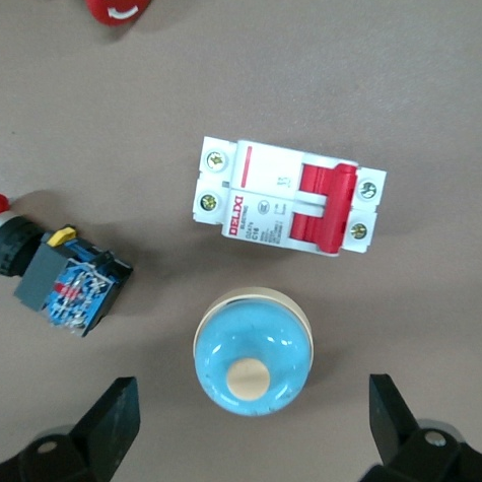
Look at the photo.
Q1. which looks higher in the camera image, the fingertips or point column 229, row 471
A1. The fingertips.

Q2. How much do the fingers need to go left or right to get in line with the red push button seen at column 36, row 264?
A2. Left: 0.102 metres.

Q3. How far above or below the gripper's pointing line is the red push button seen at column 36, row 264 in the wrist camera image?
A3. Up: 0.046 metres.

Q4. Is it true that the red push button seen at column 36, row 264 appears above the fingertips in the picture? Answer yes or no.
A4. Yes.

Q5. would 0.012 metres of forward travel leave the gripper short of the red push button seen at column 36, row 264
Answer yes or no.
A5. Yes.

